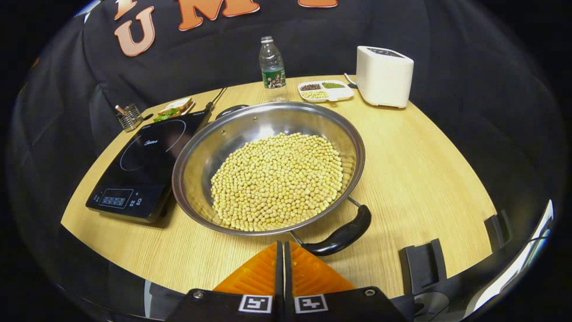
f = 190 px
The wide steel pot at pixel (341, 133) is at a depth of 28 centimetres.
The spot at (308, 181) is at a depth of 26 centimetres.
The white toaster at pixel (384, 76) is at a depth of 37 centimetres.
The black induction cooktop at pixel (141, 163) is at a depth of 31 centimetres.
